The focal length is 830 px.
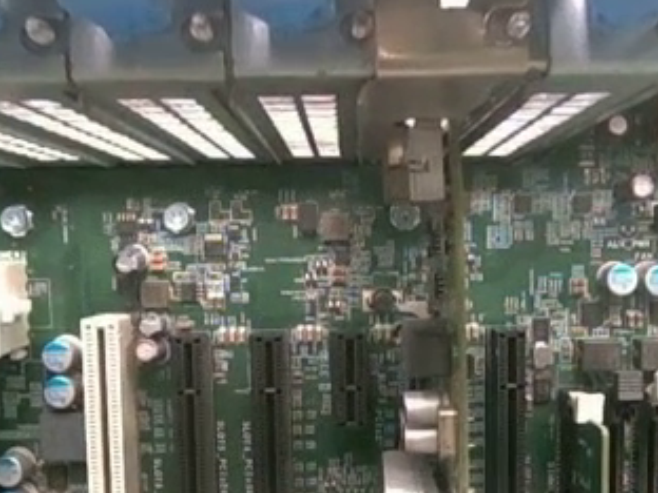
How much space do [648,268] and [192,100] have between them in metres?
0.14

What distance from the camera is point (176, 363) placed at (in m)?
0.21

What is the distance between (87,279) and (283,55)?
5.05 inches

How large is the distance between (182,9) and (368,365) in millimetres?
128

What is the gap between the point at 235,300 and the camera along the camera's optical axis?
0.22 m

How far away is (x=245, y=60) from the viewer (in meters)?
0.11

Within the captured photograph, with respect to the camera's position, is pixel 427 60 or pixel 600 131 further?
pixel 600 131

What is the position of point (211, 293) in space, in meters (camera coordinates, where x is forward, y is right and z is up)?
(0.219, -0.030, -0.013)

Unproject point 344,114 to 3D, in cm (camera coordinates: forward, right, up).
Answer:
(13.9, 0.3, 2.1)

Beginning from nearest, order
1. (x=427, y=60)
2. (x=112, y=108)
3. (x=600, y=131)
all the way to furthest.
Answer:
(x=427, y=60) < (x=112, y=108) < (x=600, y=131)

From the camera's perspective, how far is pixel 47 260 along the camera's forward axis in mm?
220

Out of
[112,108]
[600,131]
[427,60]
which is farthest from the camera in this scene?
[600,131]

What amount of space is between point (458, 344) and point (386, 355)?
6.8 centimetres

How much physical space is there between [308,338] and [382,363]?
21 millimetres

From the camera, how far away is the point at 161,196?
0.720 ft

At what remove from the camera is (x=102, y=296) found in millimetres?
220

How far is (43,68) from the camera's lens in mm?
111

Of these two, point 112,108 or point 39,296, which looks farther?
point 39,296

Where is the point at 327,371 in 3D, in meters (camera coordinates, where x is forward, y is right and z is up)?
(0.218, 0.000, -0.033)

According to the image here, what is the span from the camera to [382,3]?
107mm

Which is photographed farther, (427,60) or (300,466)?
(300,466)

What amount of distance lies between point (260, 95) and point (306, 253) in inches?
3.90

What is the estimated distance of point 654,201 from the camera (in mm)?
215
